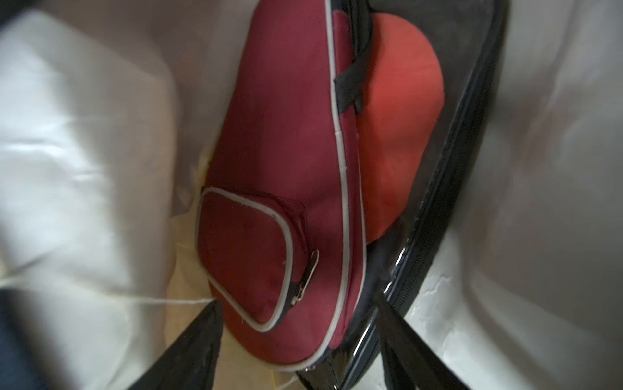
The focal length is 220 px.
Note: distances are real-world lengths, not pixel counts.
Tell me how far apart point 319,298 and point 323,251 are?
0.03 m

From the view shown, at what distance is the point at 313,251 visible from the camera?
14.7 cm

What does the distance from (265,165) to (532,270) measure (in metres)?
0.17

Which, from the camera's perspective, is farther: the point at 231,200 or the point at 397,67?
the point at 231,200

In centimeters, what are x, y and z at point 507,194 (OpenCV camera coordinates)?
(12.0, 0.1, 12.7)

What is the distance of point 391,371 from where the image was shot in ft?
0.28

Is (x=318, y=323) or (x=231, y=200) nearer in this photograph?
(x=318, y=323)

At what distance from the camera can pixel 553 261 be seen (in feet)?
0.37

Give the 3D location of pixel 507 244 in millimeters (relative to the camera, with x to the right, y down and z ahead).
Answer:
(119, 28, 126)

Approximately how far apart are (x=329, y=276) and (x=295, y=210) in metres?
0.05

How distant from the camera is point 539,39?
0.400 ft

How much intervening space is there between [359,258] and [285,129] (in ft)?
0.32

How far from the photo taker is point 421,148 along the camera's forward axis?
14.2 cm

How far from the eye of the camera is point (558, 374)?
0.364 feet

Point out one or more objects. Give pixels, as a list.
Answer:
- bag (84, 136)

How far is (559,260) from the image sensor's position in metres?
0.11

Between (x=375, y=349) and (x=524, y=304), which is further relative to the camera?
(x=375, y=349)

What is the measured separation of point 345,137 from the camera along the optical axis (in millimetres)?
139
